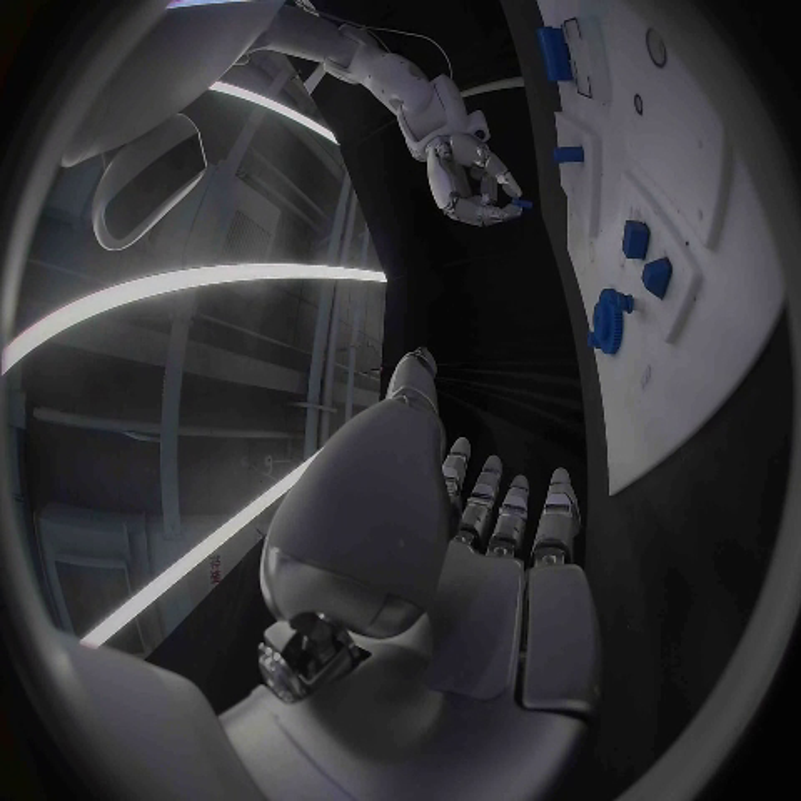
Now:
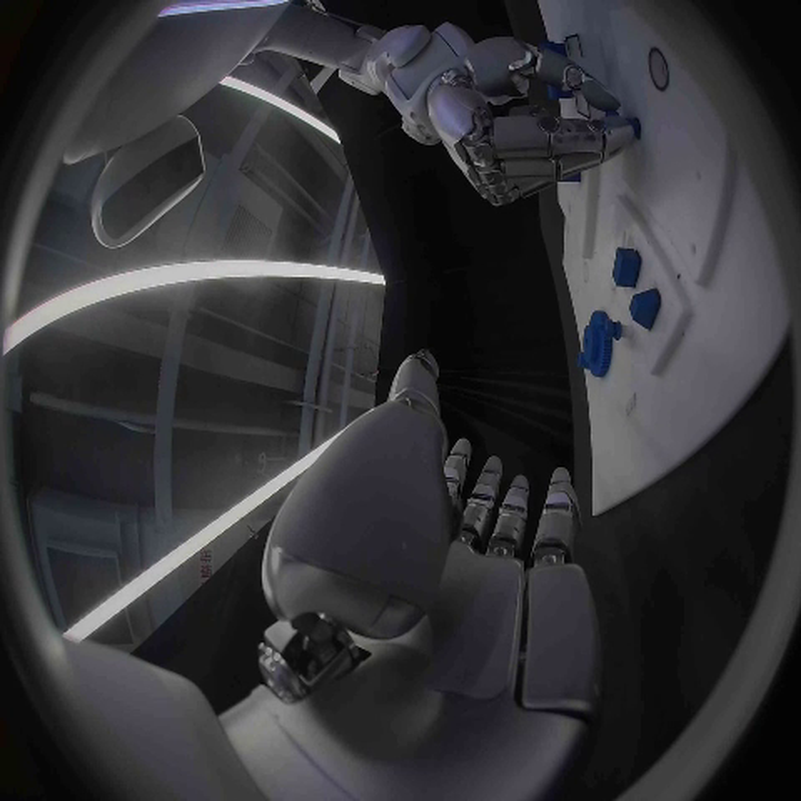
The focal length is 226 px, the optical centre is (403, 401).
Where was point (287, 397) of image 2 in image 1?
[291, 399]
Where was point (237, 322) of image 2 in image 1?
[239, 327]
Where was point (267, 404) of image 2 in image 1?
[271, 407]
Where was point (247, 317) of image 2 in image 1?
[249, 321]
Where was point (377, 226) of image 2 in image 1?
[376, 223]
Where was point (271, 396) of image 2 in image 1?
[275, 399]
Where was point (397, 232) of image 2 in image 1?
[397, 228]
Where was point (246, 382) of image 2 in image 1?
[249, 386]
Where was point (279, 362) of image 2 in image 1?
[282, 365]
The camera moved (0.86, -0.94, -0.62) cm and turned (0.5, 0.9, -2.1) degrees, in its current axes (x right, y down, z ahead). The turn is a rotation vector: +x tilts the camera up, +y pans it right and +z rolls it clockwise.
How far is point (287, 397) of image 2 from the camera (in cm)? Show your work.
In image 1: (291, 399)
Lens distortion: too large to triangulate
Estimated depth: about 213.6 cm
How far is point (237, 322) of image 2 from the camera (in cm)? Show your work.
In image 1: (239, 327)
Lens distortion: too large to triangulate
Estimated depth: about 162.0 cm
